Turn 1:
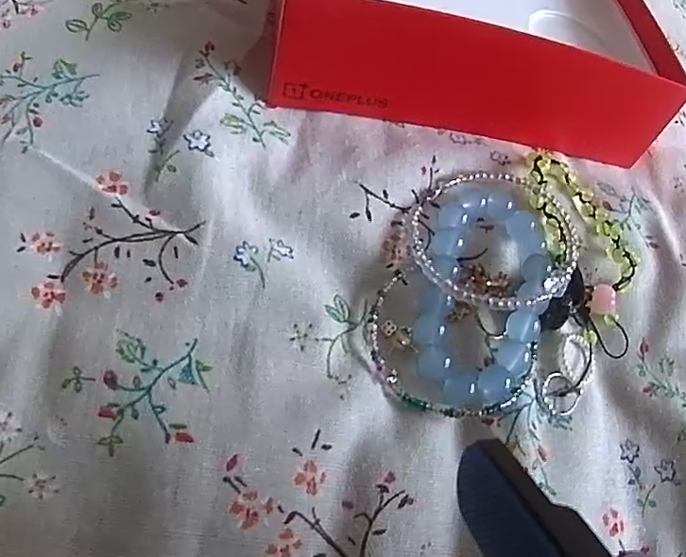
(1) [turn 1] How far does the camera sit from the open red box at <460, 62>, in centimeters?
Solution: 20.3 centimeters from the camera.
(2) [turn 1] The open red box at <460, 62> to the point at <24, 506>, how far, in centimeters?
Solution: Just about 20.6 centimeters.
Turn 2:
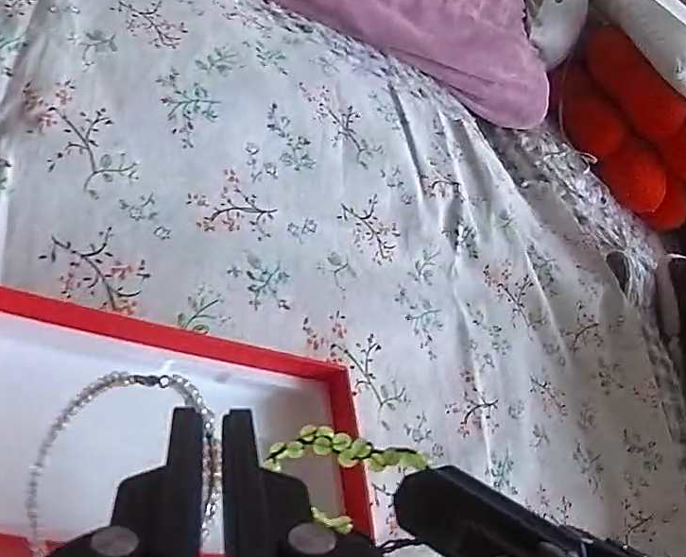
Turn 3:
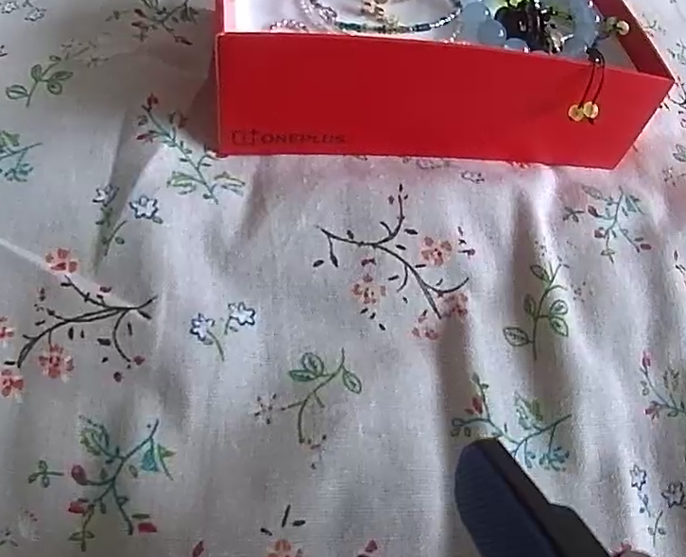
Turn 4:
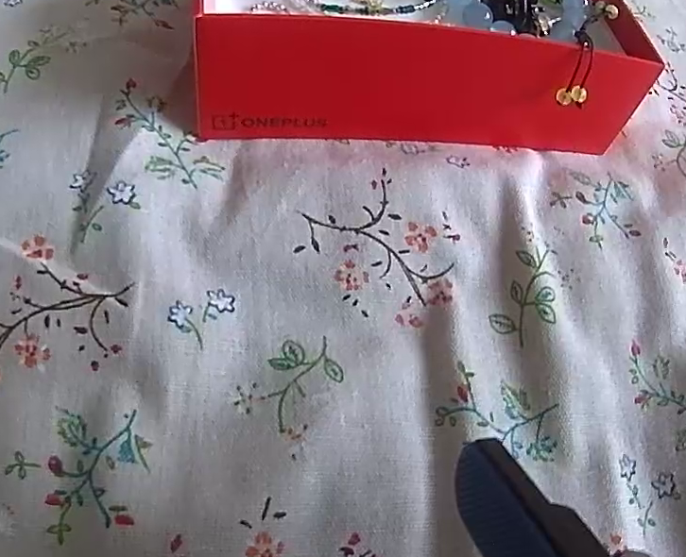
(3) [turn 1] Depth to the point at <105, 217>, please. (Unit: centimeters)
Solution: Roughly 17.9 centimeters.
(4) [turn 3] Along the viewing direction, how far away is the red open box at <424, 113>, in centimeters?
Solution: 20.3 centimeters or so.
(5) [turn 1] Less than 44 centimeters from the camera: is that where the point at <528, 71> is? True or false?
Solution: true
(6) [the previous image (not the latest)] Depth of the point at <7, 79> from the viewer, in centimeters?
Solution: It's about 20.6 centimeters away.
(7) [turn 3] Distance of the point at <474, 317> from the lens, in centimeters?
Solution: Close to 19.5 centimeters.
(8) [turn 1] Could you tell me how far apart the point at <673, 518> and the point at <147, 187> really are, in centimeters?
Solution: Estimated: 22.8 centimeters.
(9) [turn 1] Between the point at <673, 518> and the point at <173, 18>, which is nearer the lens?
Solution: The point at <673, 518>, it seems.
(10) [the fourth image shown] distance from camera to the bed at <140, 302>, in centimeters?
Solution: Roughly 16.5 centimeters.
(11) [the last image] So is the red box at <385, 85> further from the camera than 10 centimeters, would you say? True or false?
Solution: true
